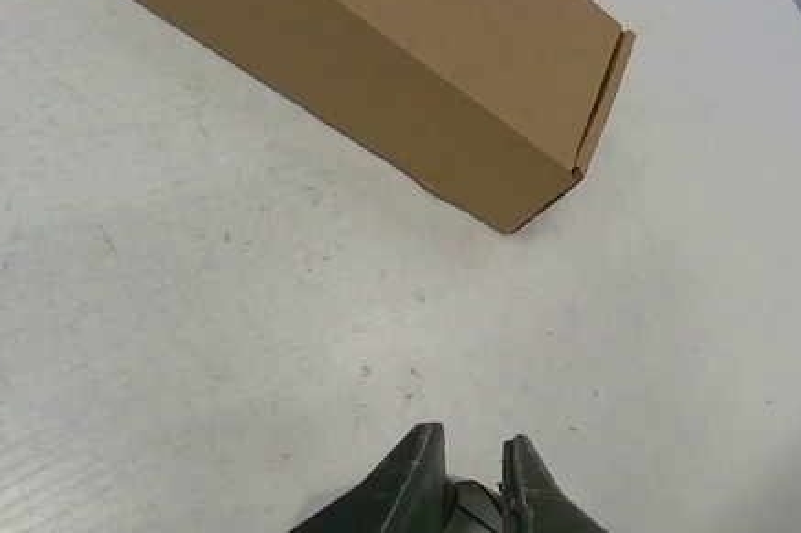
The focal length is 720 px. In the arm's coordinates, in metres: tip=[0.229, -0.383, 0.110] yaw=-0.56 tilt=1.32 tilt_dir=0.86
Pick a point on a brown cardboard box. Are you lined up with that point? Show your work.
Brown cardboard box: pixel (427, 35)
Spot straight below the gripper: (320, 519)
Offset right in the image ≈ 0.002 m
Offset up in the image ≈ 0.153 m
Image right, in the arm's axes = (cos(yaw), sin(yaw)) = (cos(-0.56), sin(-0.56)) = (0.847, -0.531)
Image up, in the arm's axes = (-sin(yaw), cos(yaw)) = (0.531, 0.847)
Move = offset right × image right + offset up × image up = 0.002 × (0.847, -0.531) + 0.153 × (0.531, 0.847) = (0.083, 0.129) m
Goal = tip + move = (0.229, -0.383) + (0.083, 0.129) = (0.312, -0.254) m
Distance to move = √(0.083² + 0.129²) = 0.153 m
Lined up (within 0.02 m)? 0.153 ≥ 0.02, so no
